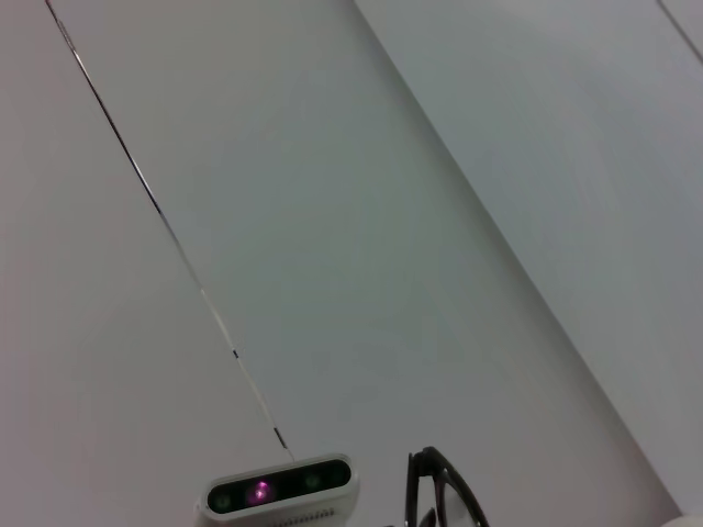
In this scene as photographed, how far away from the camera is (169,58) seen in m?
0.781

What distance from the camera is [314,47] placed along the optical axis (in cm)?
82.0

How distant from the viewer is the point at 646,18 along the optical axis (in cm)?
52.4

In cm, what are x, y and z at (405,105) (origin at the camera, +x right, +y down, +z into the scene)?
(5.8, -19.8, 82.6)

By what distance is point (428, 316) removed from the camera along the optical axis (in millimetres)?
766

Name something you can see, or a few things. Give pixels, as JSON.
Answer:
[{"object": "glasses", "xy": [439, 490]}]

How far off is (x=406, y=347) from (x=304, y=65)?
363mm

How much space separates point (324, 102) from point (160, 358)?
1.162ft

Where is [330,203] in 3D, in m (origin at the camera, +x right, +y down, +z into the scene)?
(-0.034, -0.072, 0.777)

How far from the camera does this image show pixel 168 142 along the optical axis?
2.485 feet

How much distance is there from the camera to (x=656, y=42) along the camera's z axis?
524 mm

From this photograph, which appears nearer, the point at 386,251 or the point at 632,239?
the point at 632,239

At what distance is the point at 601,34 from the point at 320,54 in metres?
0.363

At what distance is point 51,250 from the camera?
27.91 inches

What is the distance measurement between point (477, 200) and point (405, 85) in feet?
0.559

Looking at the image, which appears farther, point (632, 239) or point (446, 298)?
point (446, 298)

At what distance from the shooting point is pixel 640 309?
66.1 centimetres
